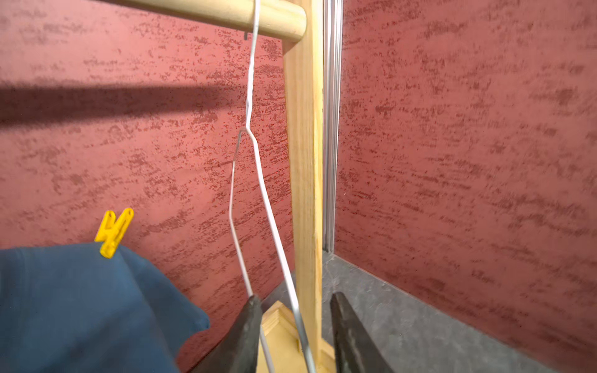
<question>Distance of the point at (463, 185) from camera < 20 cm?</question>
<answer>no</answer>
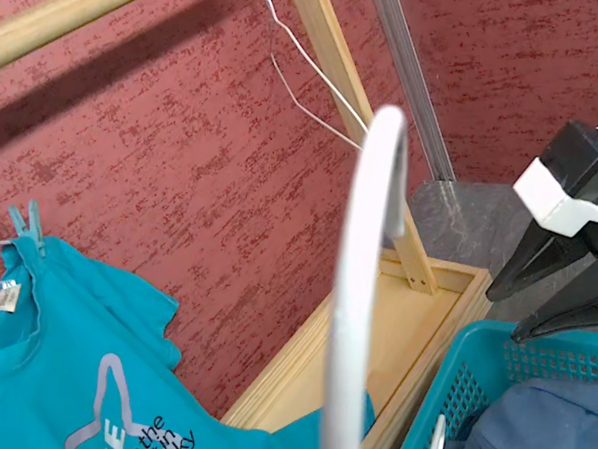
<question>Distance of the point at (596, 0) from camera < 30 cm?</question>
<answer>no</answer>
